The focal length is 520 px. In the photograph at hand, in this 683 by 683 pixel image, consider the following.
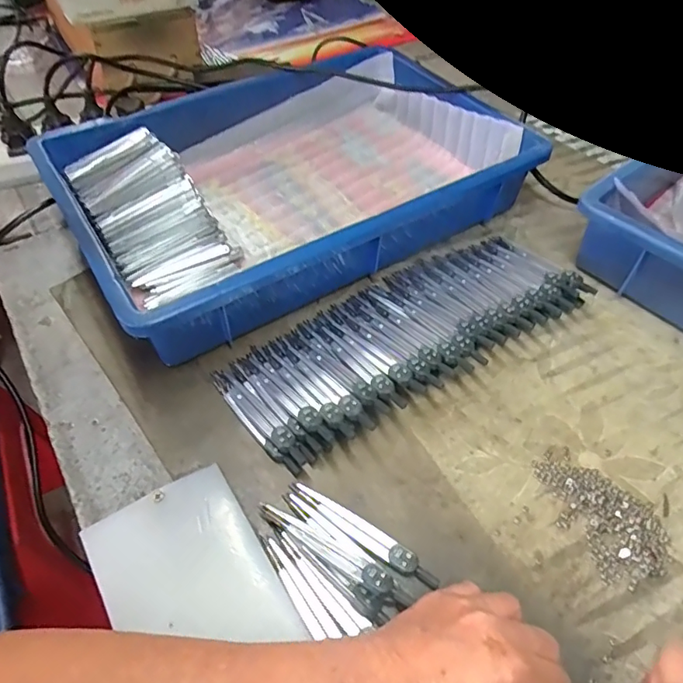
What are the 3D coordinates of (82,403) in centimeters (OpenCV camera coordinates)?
(-19.8, 4.8, 39.5)

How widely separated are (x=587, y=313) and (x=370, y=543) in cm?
28.8

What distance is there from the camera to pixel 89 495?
34.9cm

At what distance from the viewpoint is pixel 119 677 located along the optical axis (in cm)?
22.0

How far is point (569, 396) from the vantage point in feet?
1.344

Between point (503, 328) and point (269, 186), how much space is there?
29.0 cm

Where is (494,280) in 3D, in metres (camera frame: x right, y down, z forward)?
(0.135, -0.054, 0.457)

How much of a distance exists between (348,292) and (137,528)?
10.07 inches

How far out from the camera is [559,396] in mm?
409

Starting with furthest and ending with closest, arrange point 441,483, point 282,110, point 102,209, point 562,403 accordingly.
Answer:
point 282,110 → point 102,209 → point 562,403 → point 441,483

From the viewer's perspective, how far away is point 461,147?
0.569 m

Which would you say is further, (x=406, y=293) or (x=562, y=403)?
(x=406, y=293)

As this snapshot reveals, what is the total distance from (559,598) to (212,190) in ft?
1.554

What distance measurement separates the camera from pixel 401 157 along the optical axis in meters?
0.583

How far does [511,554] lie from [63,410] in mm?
337

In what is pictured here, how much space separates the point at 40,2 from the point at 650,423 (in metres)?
0.913

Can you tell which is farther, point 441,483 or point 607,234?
point 607,234

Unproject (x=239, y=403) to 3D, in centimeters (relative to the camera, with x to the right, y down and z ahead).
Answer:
(-7.7, 4.7, 39.1)

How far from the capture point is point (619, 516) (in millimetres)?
345

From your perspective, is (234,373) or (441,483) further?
(234,373)

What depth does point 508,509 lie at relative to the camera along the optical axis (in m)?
0.353

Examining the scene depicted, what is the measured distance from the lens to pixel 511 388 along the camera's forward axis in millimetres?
413

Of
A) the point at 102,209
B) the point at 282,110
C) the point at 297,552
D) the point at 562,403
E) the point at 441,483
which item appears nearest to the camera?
the point at 297,552
